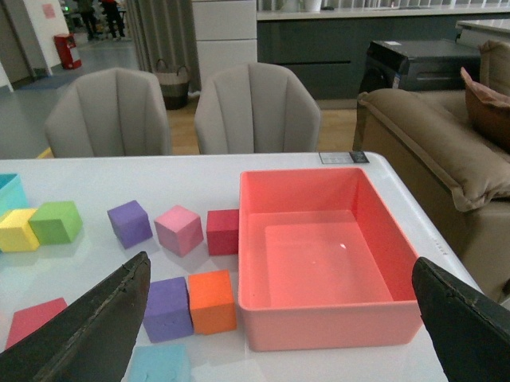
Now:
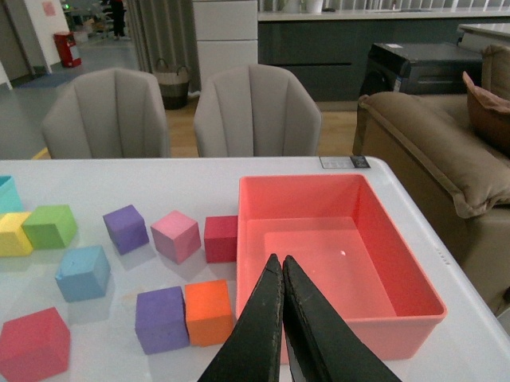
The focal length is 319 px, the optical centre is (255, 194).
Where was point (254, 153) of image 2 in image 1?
[255, 150]
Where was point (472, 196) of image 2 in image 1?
[471, 189]
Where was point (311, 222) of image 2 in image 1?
[311, 215]
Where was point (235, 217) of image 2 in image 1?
[236, 211]
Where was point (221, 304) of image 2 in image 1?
[223, 293]
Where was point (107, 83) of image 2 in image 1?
[109, 83]
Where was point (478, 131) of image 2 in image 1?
[476, 126]
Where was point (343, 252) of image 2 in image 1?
[342, 245]
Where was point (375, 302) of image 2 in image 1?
[374, 290]
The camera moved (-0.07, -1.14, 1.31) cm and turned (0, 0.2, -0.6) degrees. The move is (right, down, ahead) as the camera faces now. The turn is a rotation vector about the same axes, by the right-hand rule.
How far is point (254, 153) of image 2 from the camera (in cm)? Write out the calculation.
Match in image 1: (255, 150)
Lens distortion: small
Corrected for the turn = (255, 150) rotated by (0, -0.2, 0.6) degrees = (254, 150)
Disparity in y = 150 - 153 = -3 px, too small to triangulate
Estimated depth ≈ 113.6 cm
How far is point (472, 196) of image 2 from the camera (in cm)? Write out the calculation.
Match in image 1: (471, 189)
Lens distortion: small
Corrected for the turn = (471, 189) rotated by (0, -0.2, 0.6) degrees = (469, 191)
Disparity in y = 191 - 196 = -5 px, too small to triangulate
Estimated depth ≈ 92.9 cm
